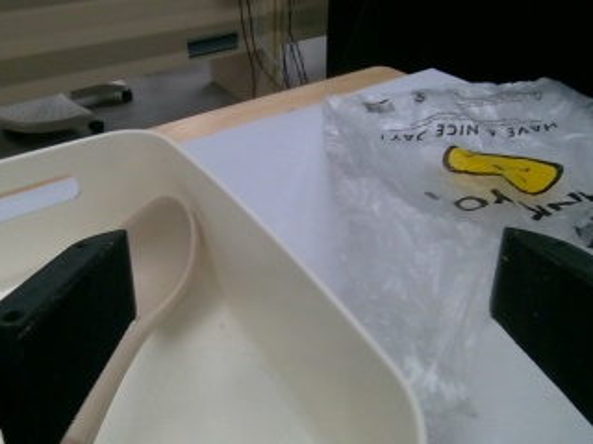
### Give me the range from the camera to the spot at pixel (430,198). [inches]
15.0 inches

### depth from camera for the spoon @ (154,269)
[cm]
27.1 centimetres

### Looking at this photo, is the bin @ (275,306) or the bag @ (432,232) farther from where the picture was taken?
the bag

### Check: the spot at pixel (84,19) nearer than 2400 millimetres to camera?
yes

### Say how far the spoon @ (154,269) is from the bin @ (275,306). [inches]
4.1 inches

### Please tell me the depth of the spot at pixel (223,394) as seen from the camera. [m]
0.229 metres

